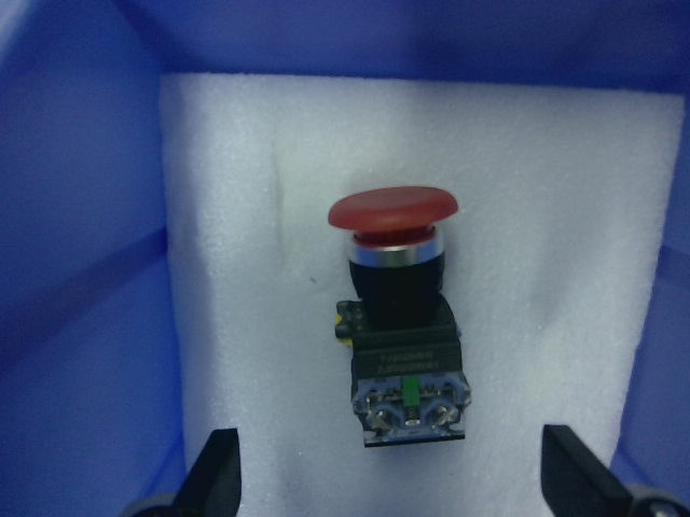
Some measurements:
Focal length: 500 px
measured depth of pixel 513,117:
16 centimetres.
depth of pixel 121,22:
14 centimetres.
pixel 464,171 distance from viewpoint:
17 centimetres.
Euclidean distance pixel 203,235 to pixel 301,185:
4 centimetres.
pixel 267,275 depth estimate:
17 centimetres.
